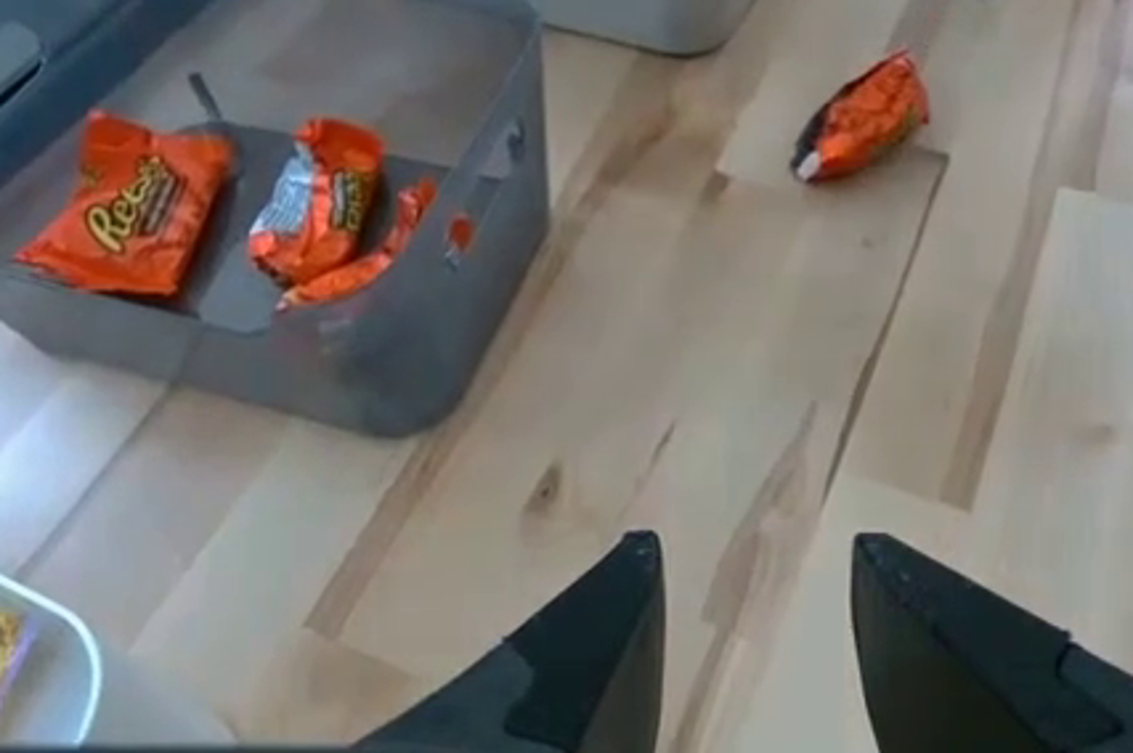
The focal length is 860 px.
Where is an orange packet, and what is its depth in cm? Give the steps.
Pixel: (118, 247)
Edges: (79, 183), (199, 234)
Apparent span = √((199 - 79)² + (234 - 183)²) = 130 px
True span ≈ 4.8 cm
Depth = focal length × true span / apparent span = 860 × 4.8 / 130 = 31.8 cm
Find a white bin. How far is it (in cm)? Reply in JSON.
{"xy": [104, 693], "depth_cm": 16.8}
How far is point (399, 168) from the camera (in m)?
0.347
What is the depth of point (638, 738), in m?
0.082
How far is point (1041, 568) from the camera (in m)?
0.259
